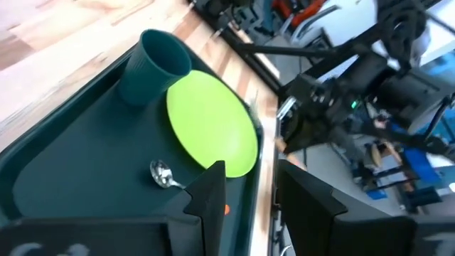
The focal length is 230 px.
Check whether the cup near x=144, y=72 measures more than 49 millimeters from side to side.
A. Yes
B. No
A. Yes
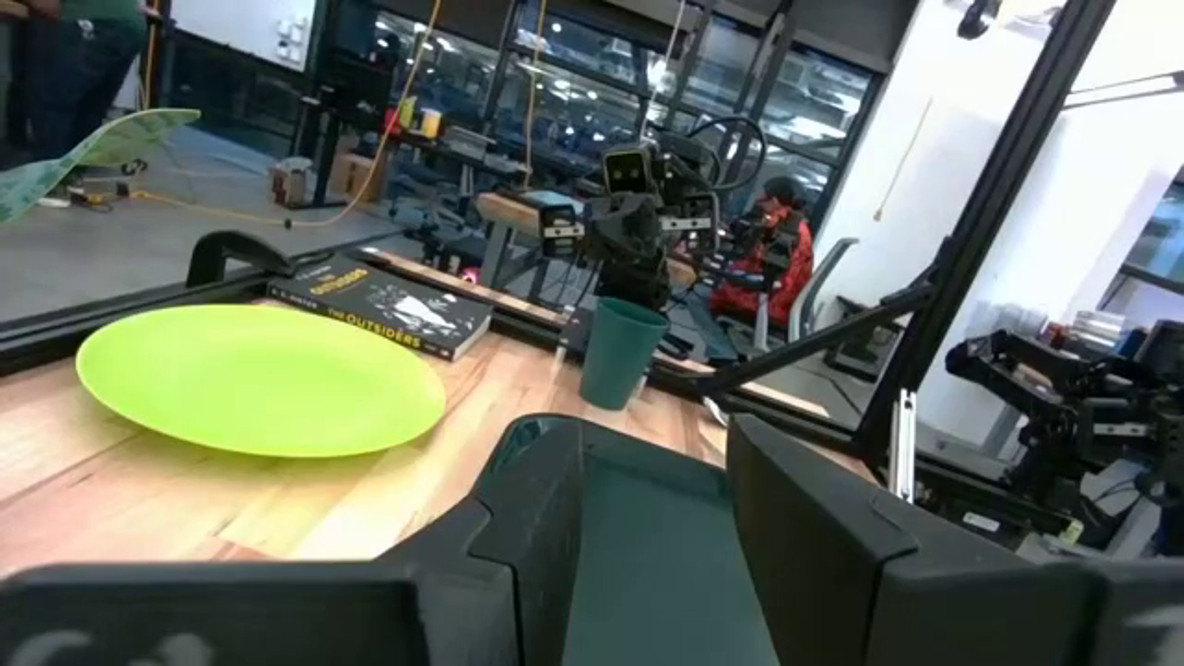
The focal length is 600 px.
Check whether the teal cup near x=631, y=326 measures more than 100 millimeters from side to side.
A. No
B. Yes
A. No
